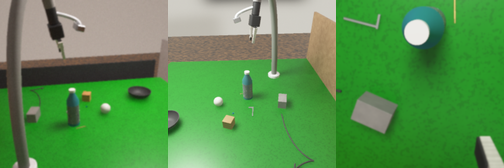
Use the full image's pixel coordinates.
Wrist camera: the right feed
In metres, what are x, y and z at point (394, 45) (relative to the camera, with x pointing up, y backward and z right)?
(0.082, -0.481, -0.054)

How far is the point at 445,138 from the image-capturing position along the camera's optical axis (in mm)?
536

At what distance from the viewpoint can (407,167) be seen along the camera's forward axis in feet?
1.89

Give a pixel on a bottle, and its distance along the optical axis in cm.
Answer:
[421, 29], 27.2 cm

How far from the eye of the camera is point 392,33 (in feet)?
1.55

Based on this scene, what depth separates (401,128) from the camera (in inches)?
21.39

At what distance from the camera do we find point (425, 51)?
1.562ft

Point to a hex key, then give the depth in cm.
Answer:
(365, 23), 46.7 cm

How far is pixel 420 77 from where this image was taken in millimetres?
496

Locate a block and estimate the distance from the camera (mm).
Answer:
[374, 112], 480 mm

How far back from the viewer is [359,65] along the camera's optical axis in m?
0.51

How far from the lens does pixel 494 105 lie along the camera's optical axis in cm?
49.4
